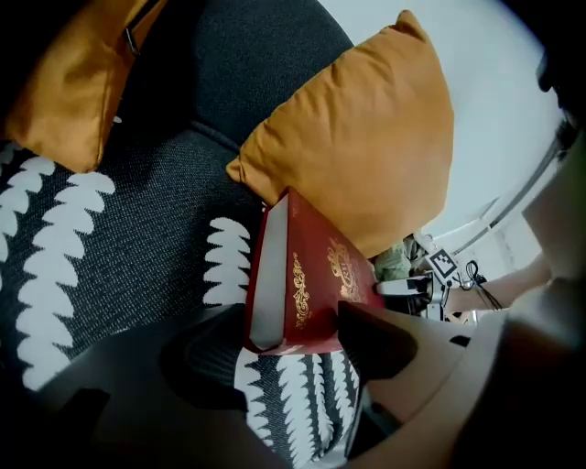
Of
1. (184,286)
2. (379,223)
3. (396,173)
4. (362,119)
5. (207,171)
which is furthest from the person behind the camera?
(379,223)

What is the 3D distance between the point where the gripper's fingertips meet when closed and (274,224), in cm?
6.7

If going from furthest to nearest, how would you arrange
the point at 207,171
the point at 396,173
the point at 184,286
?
the point at 396,173
the point at 207,171
the point at 184,286

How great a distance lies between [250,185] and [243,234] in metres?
0.073

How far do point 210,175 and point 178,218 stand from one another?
3.01 inches

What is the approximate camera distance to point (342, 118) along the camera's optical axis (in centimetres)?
12.2

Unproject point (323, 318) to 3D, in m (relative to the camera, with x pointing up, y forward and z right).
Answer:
(-0.059, 0.088, 0.022)

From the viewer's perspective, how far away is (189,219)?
106mm

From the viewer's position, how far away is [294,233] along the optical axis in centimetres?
10.8

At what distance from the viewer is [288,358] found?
0.119 meters

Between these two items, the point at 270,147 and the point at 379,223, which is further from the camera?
the point at 379,223

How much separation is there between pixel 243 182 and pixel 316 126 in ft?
0.382

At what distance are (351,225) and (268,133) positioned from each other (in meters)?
0.207

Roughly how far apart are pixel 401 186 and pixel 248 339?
0.286 meters

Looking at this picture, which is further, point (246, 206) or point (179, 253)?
point (246, 206)

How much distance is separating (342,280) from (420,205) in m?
0.290

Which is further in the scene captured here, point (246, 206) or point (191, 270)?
point (246, 206)

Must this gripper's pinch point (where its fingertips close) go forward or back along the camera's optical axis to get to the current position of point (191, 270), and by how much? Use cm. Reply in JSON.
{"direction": "back", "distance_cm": 2.0}

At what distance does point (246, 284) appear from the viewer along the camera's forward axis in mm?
120

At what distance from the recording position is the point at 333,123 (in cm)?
12.7

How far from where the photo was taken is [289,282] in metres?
0.084

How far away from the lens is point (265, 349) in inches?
3.33

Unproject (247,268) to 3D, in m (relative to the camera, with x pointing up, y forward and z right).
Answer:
(-0.033, 0.129, -0.044)

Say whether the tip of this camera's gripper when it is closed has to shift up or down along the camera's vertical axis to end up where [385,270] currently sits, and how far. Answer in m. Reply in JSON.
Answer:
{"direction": "down", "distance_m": 0.074}

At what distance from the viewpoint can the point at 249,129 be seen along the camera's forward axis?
0.194 m

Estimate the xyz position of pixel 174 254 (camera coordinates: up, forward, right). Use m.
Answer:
(-0.014, 0.085, -0.089)

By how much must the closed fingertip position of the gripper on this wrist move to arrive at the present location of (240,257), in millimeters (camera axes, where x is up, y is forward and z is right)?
(31, 19, -60)
